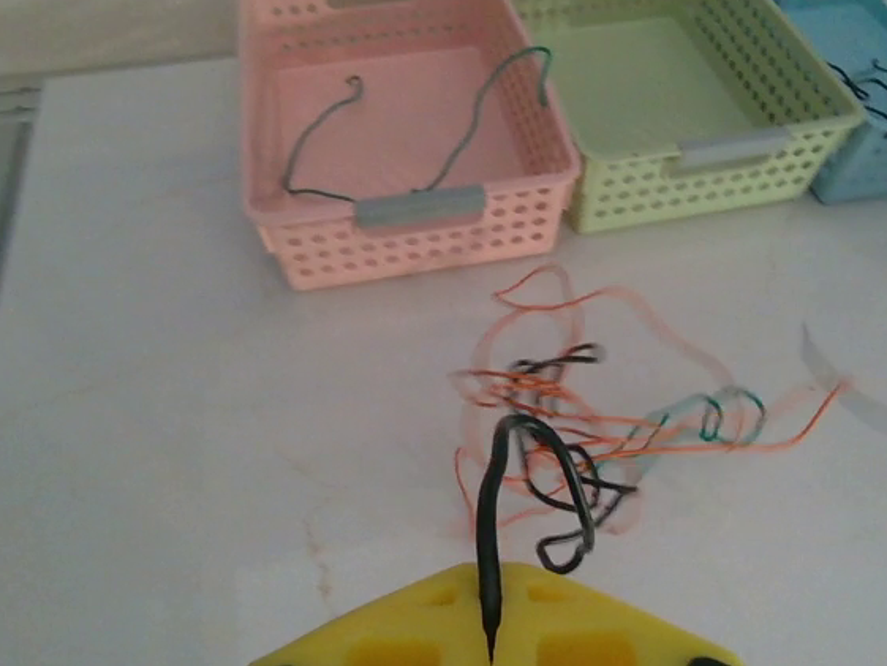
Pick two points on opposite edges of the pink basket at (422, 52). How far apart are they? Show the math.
Real size ≈ 21.3 cm
Opposite edges: (244, 138), (567, 130)
Apparent size = √((567 - 244)² + (138 - 130)²) = 323 px
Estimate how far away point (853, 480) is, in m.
0.37
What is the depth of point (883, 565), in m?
0.34
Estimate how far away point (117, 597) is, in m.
0.33
